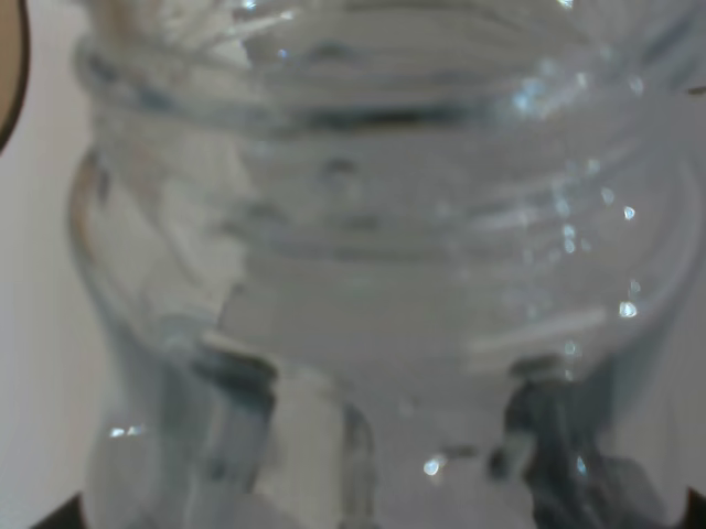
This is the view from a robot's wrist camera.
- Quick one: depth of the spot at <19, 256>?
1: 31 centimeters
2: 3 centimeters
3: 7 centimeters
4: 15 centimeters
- 1
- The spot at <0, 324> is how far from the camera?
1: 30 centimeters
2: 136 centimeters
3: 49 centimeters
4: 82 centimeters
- 1
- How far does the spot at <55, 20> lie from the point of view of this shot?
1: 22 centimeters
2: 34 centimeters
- 2
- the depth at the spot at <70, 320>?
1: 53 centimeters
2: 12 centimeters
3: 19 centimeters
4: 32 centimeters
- 4
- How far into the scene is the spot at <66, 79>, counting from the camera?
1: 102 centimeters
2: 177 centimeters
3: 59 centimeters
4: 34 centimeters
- 4
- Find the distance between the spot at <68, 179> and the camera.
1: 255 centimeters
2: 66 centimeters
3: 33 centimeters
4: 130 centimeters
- 3
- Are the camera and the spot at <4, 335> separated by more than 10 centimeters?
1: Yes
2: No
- 1
